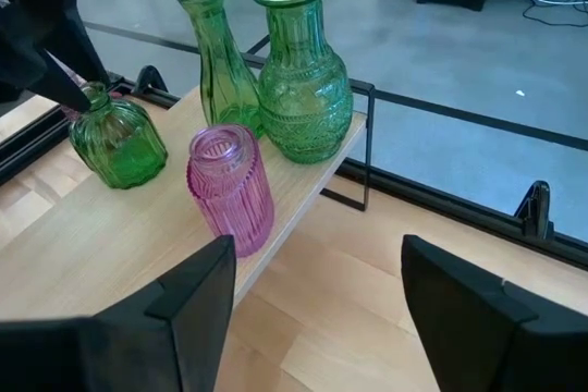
1. Please estimate the fingertips' distance from the green vase at (114, 137). (in m) No need to be exact.
Roughly 0.24m
2. What distance along the pointing axis separates the jaws from the pink ribbed vase at (225, 172), in m? No need to be exact.
Roughly 0.10m
3. You're trying to reach the pink ribbed vase at (225, 172). Move left or right?
Left
